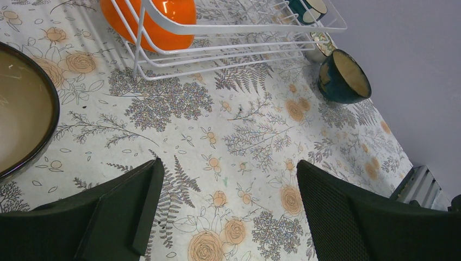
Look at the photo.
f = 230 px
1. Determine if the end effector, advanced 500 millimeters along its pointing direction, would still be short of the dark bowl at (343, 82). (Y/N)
N
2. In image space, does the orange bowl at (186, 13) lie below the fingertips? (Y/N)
N.
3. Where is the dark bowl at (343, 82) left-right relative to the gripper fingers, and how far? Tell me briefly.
Close to 218 millimeters to the right.
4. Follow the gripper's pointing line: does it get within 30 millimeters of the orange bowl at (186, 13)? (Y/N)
N
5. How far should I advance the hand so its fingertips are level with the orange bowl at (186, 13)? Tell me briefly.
Roughly 208 millimeters.
